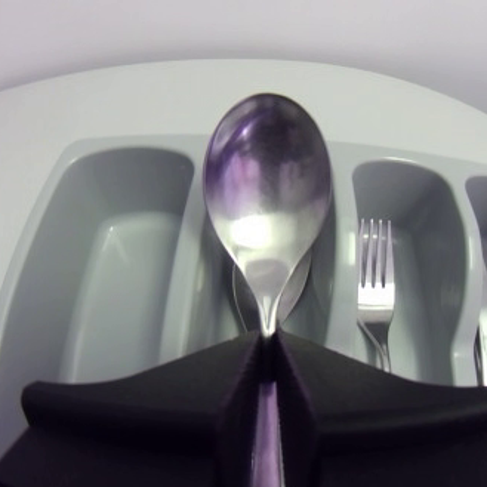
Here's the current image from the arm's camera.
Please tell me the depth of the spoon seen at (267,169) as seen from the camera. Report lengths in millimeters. 97 millimeters
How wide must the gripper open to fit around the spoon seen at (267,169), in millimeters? 34 millimeters
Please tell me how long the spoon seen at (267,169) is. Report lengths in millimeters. 72 millimeters
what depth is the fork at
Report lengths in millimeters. 182 millimeters
